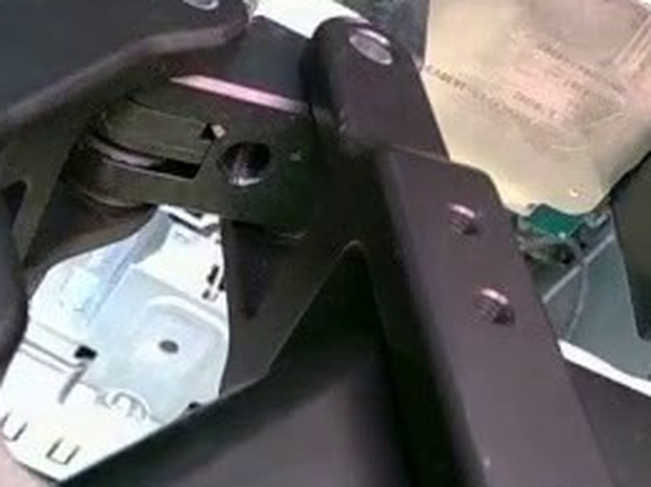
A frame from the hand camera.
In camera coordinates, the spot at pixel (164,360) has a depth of 32.8 cm.
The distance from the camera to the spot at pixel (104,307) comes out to 31.8 cm.
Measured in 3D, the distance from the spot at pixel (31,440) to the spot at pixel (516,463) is 32.0 cm.
